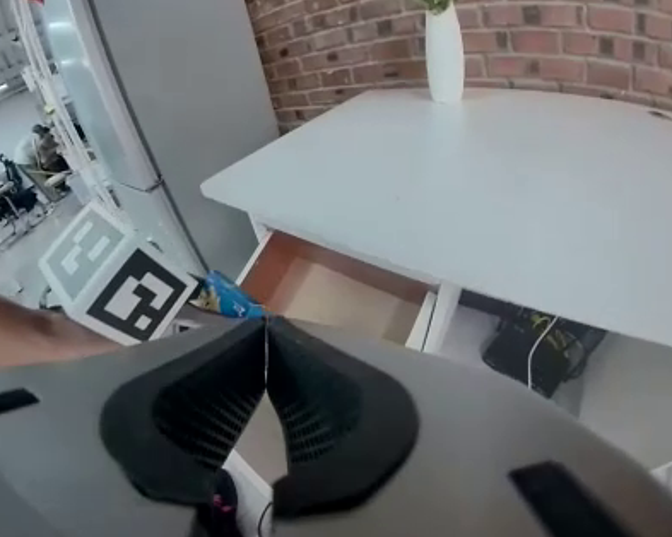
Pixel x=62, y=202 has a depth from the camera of 235.0 centimetres.
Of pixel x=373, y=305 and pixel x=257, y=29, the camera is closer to pixel x=373, y=305.
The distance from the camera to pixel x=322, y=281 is 50.4 centimetres.
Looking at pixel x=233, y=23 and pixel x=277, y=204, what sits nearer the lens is pixel x=277, y=204.
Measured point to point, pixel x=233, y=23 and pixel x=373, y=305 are 86.2 centimetres apart.
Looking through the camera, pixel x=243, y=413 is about 10.1 centimetres away.
